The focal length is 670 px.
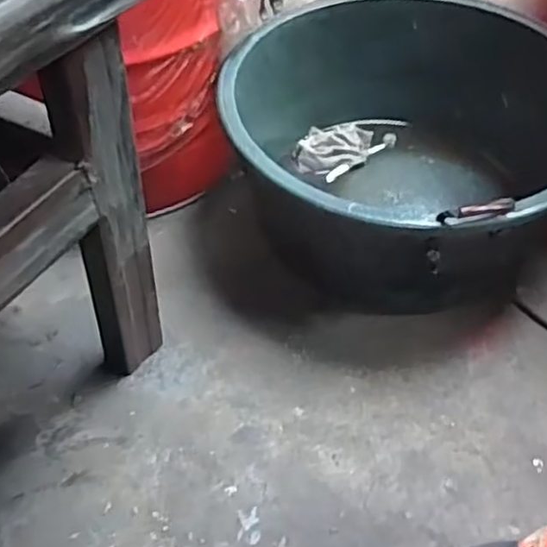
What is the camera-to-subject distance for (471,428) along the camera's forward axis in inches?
37.20

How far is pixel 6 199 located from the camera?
654 mm

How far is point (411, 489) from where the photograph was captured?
2.850 ft

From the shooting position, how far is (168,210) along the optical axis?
1.224m

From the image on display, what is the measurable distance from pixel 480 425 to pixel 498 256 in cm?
33.7

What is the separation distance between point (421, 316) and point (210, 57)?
0.528 meters

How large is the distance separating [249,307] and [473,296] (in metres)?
0.370

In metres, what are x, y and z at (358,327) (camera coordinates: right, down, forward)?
(0.137, 0.086, 1.051)

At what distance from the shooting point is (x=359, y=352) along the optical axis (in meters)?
1.018

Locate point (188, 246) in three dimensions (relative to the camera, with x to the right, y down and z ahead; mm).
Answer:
(-146, -46, 1189)

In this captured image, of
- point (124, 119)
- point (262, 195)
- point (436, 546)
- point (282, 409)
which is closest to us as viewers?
point (124, 119)

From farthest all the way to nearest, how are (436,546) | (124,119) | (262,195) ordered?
(262,195)
(436,546)
(124,119)

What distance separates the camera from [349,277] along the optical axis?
115.2 cm

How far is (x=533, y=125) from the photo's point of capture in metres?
1.264

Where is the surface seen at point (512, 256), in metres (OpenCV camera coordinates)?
(0.419, -0.028, 1.155)

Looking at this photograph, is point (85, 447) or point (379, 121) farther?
point (379, 121)

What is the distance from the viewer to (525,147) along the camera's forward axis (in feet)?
4.155

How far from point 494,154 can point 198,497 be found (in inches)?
33.22

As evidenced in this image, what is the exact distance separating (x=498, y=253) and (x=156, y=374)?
0.618 metres

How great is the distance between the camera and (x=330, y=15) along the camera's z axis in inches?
46.76

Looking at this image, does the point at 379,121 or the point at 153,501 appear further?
the point at 379,121

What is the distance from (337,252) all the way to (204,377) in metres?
0.350

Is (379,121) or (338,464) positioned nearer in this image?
(338,464)
